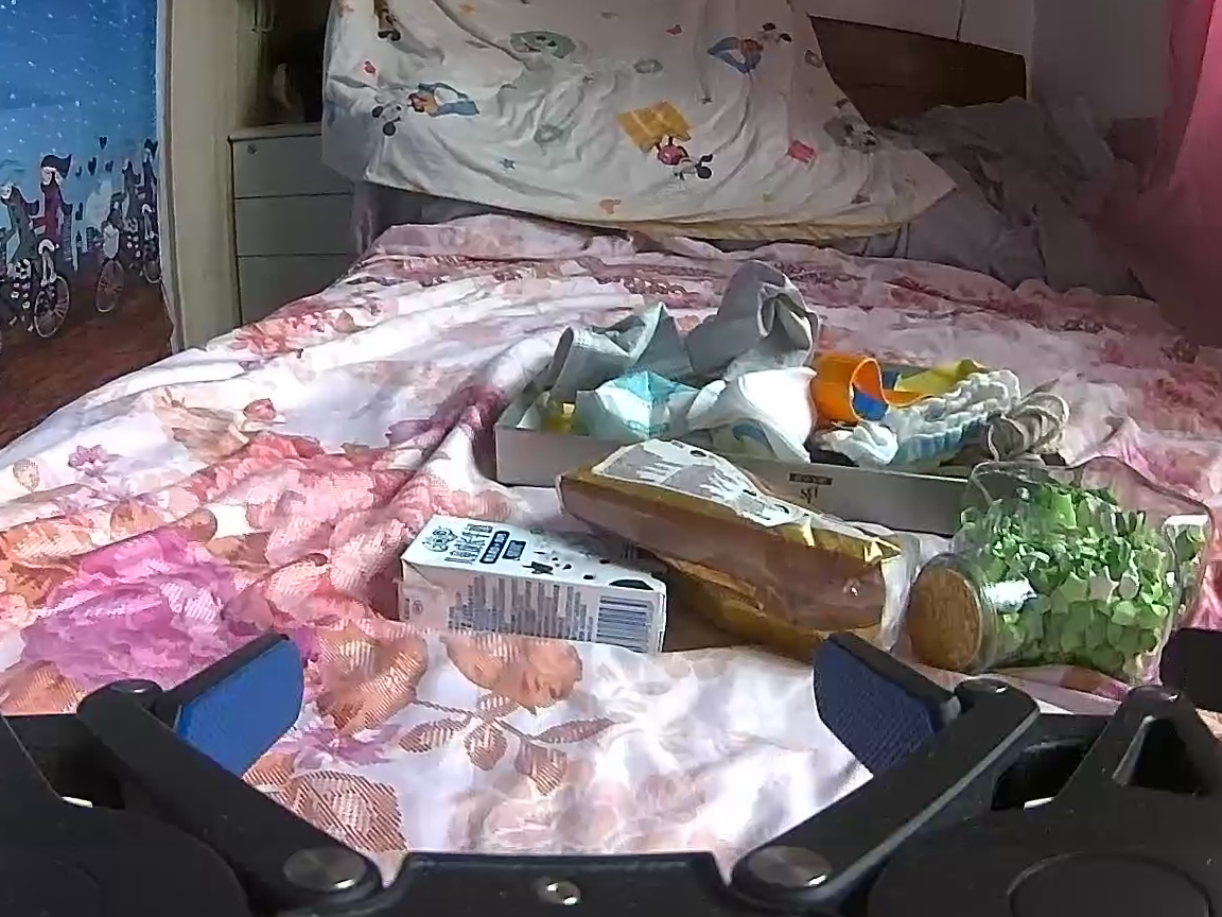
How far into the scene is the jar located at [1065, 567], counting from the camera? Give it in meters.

Roughly 0.286 meters from the viewpoint.

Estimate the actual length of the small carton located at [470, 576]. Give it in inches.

I make the small carton located at [470, 576] about 4.2 inches.

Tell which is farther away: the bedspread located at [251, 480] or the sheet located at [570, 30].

Probably the sheet.

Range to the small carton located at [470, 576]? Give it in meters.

Maybe 0.311 meters.

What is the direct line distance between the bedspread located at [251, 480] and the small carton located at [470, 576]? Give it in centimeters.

Somewhere around 15.3 centimeters.

